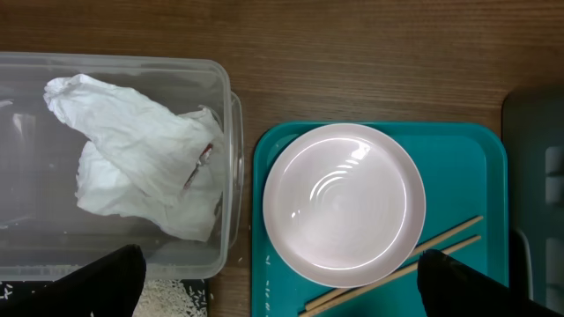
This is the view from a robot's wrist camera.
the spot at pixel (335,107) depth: 0.350 m
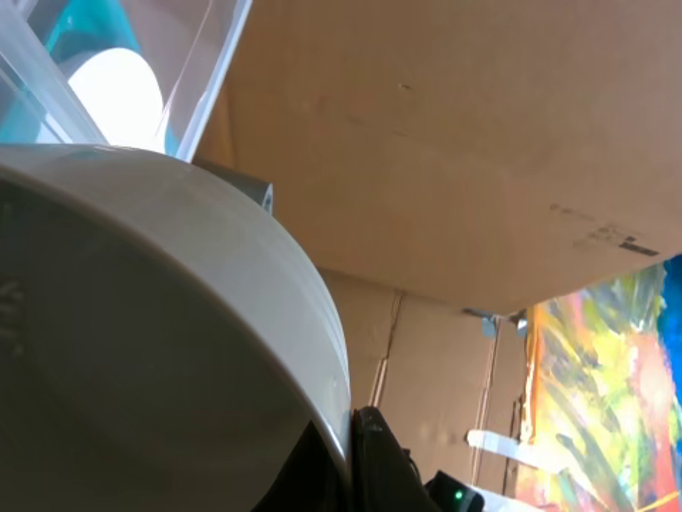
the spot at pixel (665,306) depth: 1.389 m
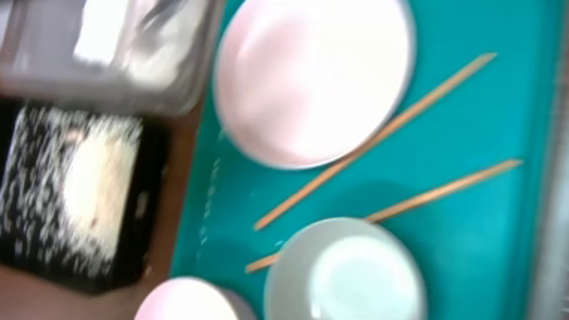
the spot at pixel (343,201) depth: 0.395 m
